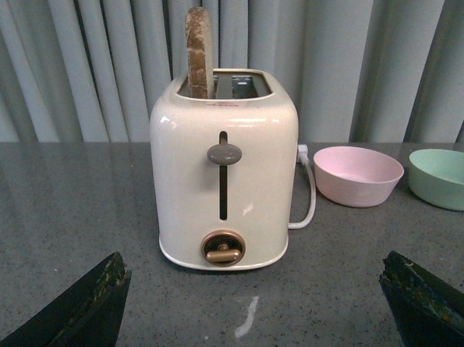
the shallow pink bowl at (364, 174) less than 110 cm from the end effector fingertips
yes

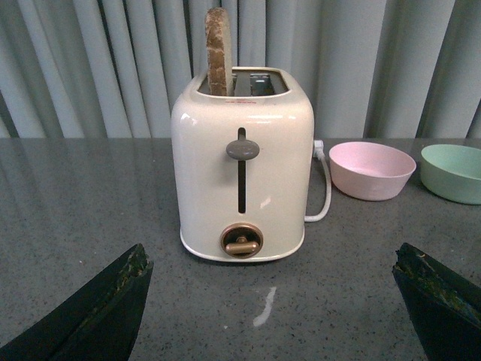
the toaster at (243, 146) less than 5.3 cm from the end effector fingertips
no

